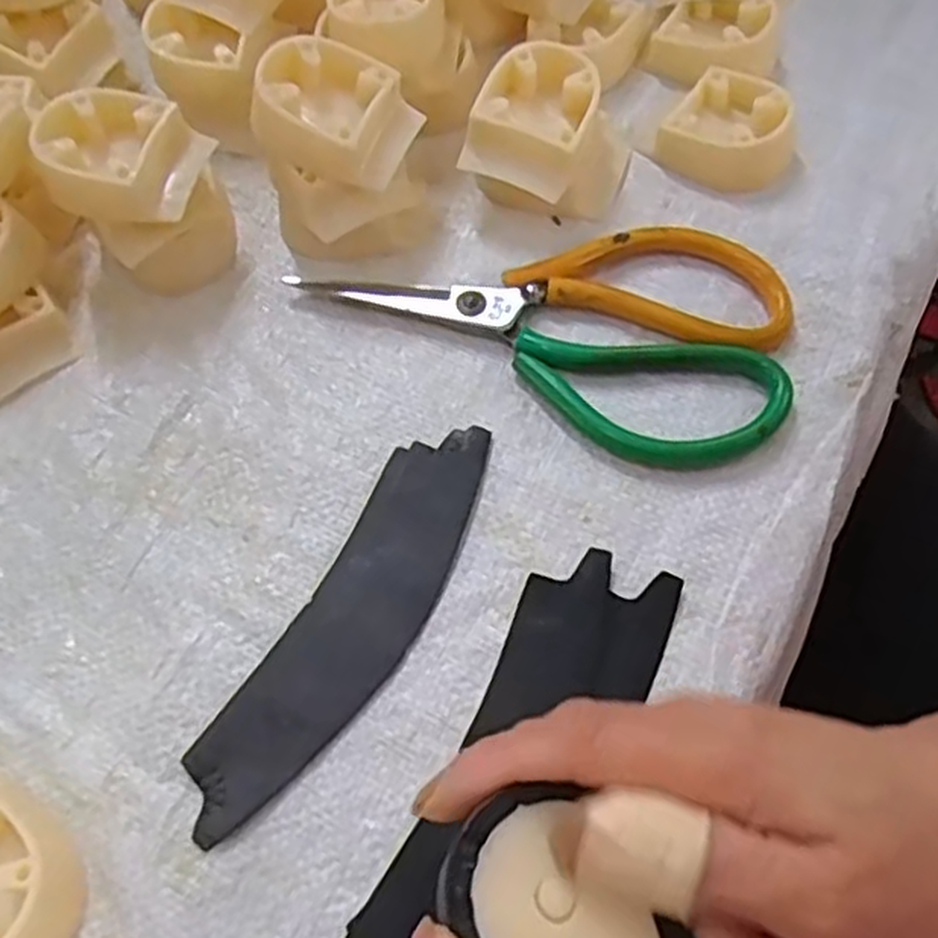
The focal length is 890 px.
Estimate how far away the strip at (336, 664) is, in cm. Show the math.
Endpoints: (485, 429), (198, 845)
True size ≈ 17.0 cm
Size in pixels = √((485 − 198)² + (845 − 429)²) = 505 px
Distance = focal length × true size / size in pixels = 890 × 17.0 / 505 = 30.0 cm
